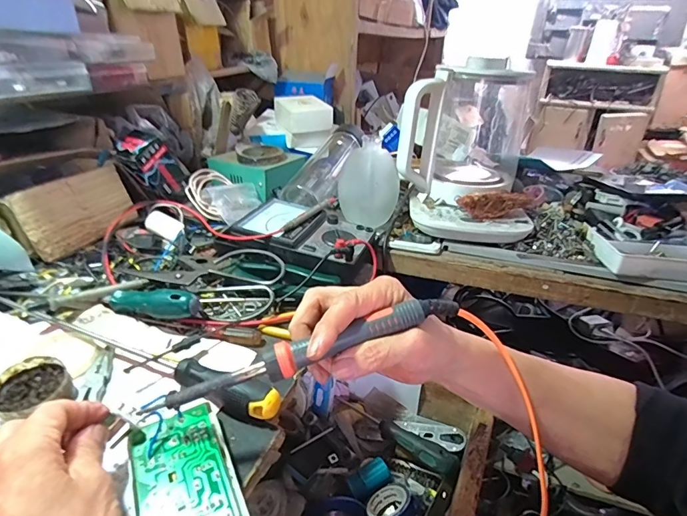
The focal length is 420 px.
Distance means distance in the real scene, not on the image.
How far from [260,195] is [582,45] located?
253.8 cm

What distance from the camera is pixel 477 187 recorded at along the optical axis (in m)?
0.605

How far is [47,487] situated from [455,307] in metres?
0.272

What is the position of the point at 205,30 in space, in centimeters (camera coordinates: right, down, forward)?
(-26.3, -43.3, 79.6)

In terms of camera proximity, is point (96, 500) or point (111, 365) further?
point (111, 365)

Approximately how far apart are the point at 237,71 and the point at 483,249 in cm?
67.0

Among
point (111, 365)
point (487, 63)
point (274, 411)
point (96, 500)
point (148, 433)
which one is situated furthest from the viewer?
point (487, 63)

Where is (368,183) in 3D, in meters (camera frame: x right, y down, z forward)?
(0.035, -0.103, 0.578)

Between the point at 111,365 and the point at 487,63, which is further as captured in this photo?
the point at 487,63

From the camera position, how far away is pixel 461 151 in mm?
764

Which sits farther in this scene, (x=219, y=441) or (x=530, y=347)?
(x=530, y=347)

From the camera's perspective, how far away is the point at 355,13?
97.6 centimetres

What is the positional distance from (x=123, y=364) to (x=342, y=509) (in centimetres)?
25.2

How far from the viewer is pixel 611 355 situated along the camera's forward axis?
751mm

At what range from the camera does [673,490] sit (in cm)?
32.8

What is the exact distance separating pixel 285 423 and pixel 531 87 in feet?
8.193

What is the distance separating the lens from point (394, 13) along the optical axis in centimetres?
122.8

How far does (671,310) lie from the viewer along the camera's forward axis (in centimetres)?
48.5

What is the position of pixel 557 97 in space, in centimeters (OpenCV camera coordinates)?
(124.4, -93.5, 243.7)

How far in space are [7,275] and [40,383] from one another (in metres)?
0.215

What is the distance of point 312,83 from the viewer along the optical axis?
3.195ft

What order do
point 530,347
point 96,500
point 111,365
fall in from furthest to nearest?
point 530,347 > point 111,365 > point 96,500

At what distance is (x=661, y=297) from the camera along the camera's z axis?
0.488m
